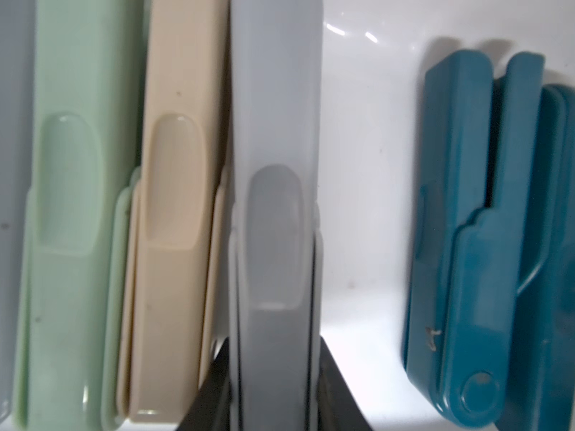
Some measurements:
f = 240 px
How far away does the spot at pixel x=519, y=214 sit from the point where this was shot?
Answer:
0.101 m or so.
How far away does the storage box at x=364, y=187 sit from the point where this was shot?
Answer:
0.115 m or so.
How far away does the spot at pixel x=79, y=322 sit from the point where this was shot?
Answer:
0.067 m or so.
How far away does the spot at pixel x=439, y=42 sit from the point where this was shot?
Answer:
0.111 m or so.
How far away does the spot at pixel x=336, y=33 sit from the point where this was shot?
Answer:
0.103 m or so.
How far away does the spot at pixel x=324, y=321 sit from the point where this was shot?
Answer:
0.119 m or so.
